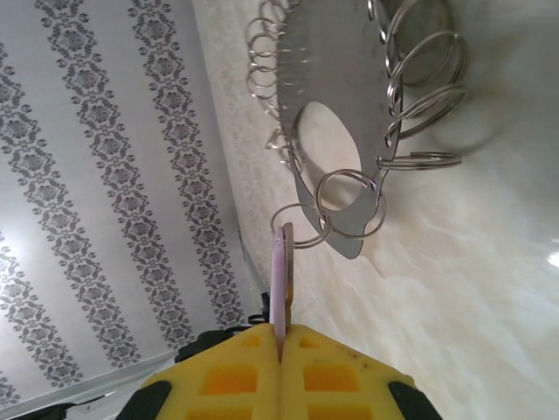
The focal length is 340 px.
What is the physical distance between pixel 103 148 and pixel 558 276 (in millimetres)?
697

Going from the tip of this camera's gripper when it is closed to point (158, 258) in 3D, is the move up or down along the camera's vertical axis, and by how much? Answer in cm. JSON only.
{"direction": "down", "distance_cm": 6.4}

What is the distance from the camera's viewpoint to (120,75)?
60.3 cm

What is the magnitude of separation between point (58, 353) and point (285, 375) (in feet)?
2.989

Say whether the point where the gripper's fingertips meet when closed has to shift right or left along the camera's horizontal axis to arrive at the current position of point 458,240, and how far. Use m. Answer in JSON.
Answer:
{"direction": "right", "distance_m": 0.057}

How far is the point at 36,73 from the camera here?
564 millimetres

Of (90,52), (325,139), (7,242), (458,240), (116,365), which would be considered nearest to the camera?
(458,240)

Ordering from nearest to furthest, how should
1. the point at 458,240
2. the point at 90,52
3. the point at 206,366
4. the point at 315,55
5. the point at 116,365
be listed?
the point at 206,366
the point at 458,240
the point at 315,55
the point at 90,52
the point at 116,365

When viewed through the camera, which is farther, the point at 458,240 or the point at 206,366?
the point at 458,240

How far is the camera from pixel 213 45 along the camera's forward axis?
461mm

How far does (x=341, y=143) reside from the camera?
172 mm

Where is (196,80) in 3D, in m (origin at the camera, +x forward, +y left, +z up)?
(0.642, 0.157, 0.249)

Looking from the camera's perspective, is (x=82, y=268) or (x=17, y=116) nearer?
(x=17, y=116)

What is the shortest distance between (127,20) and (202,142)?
238 mm

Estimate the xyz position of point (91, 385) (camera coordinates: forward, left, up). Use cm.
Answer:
(81.4, 45.1, -41.0)

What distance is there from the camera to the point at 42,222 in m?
0.655

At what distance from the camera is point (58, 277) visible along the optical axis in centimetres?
70.5

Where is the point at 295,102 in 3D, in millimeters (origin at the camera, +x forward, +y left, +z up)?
(214, -10, 69)

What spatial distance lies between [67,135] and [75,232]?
0.193m

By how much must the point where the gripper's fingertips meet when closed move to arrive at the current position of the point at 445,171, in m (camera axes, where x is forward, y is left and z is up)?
(0.015, -0.052, 0.049)

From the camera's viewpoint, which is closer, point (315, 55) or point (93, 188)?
point (315, 55)

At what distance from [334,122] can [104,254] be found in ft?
2.245

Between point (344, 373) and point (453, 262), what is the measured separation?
66 mm

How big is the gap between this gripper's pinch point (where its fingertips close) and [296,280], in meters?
0.259

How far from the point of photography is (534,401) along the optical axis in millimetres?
97

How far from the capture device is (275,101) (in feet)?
0.842

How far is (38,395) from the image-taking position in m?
0.797
